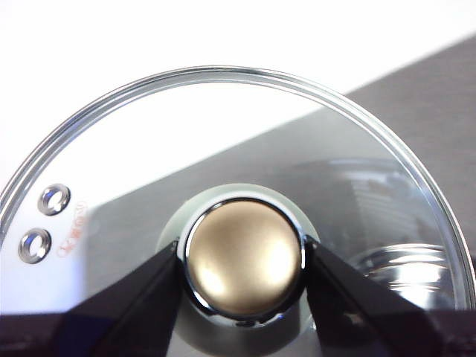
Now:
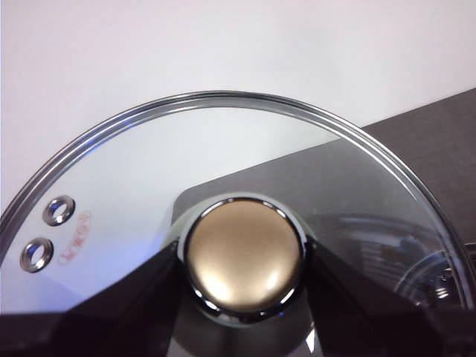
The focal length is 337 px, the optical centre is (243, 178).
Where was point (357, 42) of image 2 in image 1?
[254, 38]
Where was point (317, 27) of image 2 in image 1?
[210, 21]
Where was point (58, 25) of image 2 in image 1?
out of view
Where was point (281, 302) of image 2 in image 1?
moved
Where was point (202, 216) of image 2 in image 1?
moved
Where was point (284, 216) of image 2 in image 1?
moved
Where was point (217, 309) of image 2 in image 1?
moved
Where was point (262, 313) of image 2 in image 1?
moved
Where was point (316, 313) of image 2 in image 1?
on the gripper
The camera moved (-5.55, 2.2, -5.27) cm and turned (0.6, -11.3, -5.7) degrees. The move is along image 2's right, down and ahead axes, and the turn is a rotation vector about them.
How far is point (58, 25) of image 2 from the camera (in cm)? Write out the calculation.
Match in image 1: out of view, so can't triangulate
Depth ≈ 70.8 cm
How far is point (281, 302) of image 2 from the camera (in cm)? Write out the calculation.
Match in image 1: it moved, so can't triangulate
Depth ≈ 10.3 cm
